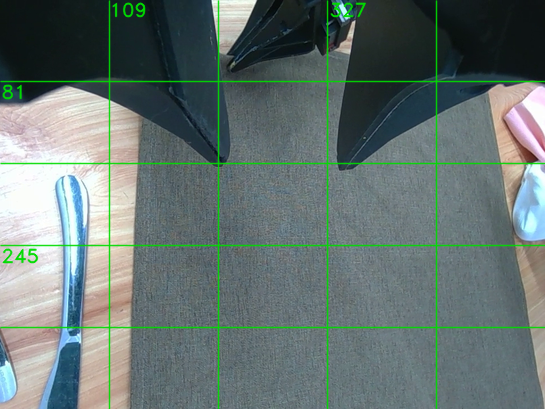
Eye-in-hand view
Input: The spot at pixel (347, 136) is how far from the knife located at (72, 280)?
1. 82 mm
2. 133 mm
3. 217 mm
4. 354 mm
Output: 3.
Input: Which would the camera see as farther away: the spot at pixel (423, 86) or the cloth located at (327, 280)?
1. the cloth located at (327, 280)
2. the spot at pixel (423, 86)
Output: 1.
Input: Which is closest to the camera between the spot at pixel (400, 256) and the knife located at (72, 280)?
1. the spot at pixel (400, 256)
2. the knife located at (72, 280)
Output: 2.
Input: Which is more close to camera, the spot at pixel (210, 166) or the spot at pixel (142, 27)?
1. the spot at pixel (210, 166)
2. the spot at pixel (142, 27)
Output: 2.
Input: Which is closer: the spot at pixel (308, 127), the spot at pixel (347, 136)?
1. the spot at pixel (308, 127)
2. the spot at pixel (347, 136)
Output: 2.
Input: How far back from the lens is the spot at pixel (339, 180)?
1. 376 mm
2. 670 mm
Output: 1.
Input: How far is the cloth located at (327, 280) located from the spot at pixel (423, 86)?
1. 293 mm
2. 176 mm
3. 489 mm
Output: 1.
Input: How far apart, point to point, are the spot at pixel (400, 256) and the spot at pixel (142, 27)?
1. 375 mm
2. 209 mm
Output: 1.
